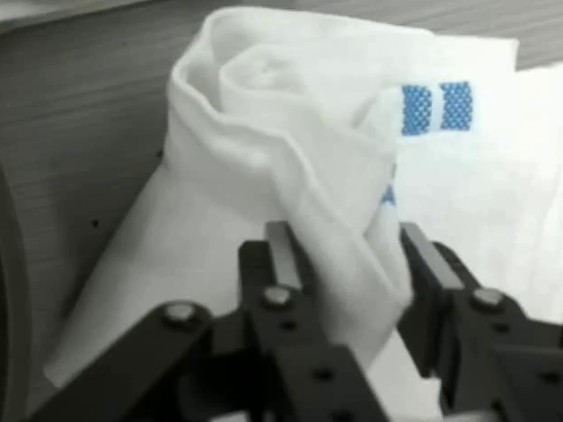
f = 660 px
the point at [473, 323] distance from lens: 5.0 in
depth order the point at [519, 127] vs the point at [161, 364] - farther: the point at [519, 127]
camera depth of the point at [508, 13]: 9.2 in
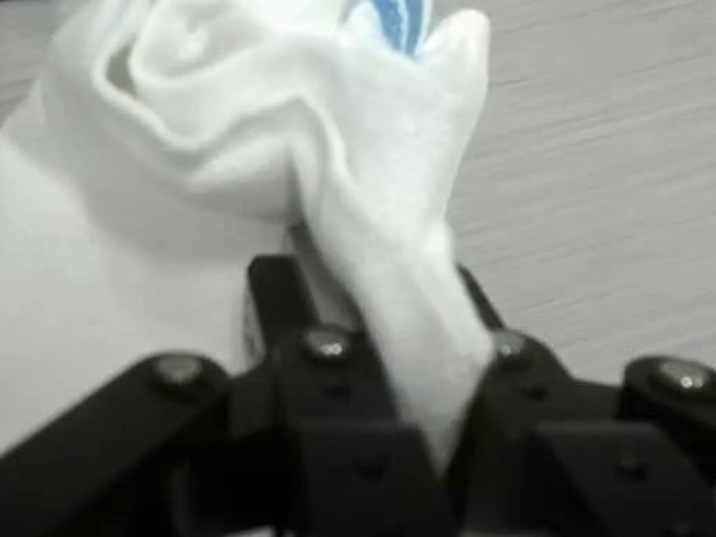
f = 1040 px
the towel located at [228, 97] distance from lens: 6.1 in
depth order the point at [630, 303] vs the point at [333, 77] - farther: the point at [630, 303]
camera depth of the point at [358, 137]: 6.0 in
